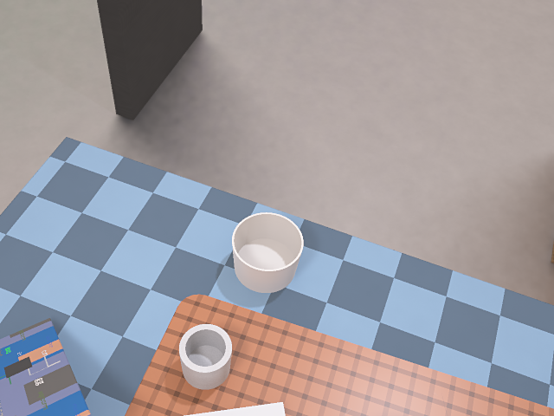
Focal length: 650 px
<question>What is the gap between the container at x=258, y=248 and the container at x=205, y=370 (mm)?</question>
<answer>46 millimetres.</answer>
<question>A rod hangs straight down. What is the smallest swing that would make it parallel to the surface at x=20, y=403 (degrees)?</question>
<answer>59 deg.</answer>
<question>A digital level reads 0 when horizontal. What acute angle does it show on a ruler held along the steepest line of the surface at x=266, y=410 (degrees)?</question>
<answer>0 deg.</answer>
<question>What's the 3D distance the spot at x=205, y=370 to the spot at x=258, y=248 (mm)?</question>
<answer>112 millimetres.</answer>
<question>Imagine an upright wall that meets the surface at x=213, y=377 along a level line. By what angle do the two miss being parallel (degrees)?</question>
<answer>2 deg.</answer>
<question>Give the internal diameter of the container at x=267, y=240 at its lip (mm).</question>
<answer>46 millimetres.</answer>
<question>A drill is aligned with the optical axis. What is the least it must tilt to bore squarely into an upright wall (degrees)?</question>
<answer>52 deg.</answer>
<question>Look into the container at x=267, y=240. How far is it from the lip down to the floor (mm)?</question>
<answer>27 millimetres.</answer>
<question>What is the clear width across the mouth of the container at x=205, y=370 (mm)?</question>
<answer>25 millimetres.</answer>
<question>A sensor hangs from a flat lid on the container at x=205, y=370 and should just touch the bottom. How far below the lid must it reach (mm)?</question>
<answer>21 millimetres.</answer>
